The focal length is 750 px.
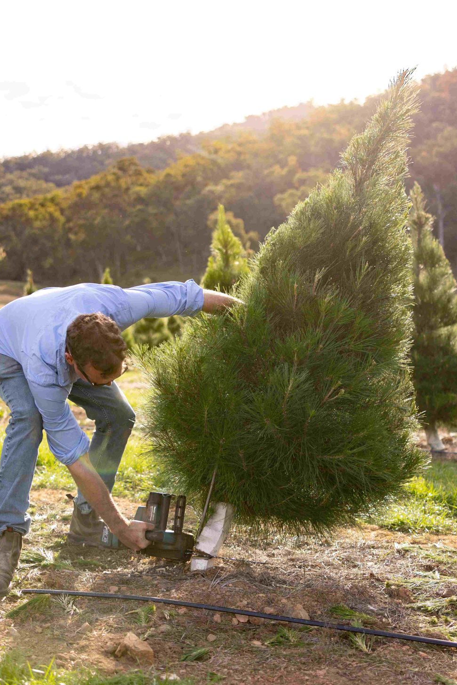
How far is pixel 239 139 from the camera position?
75645 millimetres

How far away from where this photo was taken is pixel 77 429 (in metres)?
3.96

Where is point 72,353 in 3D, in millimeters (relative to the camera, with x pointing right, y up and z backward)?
(-794, -55, -3789)

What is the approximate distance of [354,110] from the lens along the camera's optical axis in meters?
73.8

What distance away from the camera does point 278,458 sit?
412cm

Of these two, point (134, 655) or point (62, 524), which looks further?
point (62, 524)

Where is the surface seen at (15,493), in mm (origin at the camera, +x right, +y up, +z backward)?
(-1216, -855, -4310)

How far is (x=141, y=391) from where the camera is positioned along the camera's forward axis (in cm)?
1561

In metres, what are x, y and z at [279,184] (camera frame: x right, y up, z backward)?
(4.54, 14.23, -67.16)

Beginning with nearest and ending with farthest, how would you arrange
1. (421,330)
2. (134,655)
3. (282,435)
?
1. (134,655)
2. (282,435)
3. (421,330)

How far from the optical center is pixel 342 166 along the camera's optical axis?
4.73 meters

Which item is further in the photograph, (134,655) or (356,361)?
(356,361)

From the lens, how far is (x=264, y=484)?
4249 mm

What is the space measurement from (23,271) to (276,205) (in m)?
24.2

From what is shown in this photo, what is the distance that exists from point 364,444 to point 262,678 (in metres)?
1.33

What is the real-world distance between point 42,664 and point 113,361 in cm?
137

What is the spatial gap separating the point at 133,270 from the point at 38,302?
209 feet

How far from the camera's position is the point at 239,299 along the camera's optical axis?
442 cm

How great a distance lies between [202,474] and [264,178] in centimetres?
6632

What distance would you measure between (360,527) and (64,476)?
3412mm

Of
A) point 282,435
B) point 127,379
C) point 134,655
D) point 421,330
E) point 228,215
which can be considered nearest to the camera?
point 134,655

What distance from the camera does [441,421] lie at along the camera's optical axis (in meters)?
10.1

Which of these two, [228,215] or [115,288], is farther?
[228,215]
